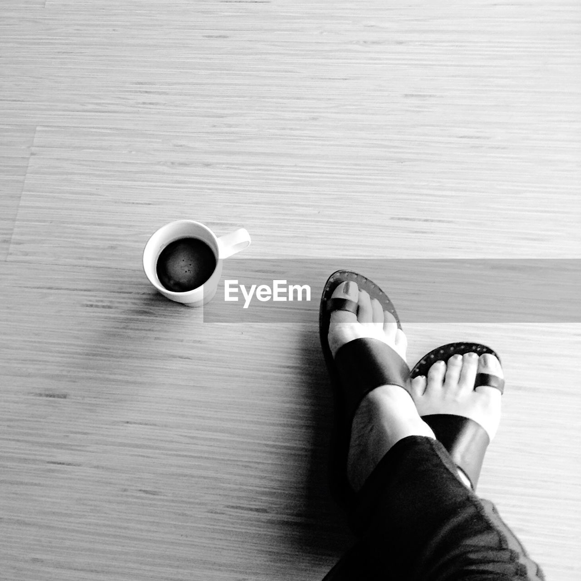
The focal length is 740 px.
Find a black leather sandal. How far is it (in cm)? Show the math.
Position in the image: (354, 373)
Edge pixels: (345, 507), (361, 275)
Apparent size = √((361 - 345)² + (507 - 275)²) = 233 px
Physical size ≈ 25.1 cm
Distance = focal length · physical size / apparent size = 740 · 25.1 / 233 = 79.7 cm
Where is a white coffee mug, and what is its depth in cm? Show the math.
Position in the image: (205, 237)
Edge pixels: (145, 272), (250, 238)
Apparent size = √((250 - 145)² + (272 - 238)²) = 110 px
Physical size ≈ 11.0 cm
Distance = focal length · physical size / apparent size = 740 · 11.0 / 110 = 74.0 cm
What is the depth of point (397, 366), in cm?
80.7
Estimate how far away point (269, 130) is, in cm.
87.2
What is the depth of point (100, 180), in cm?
86.6
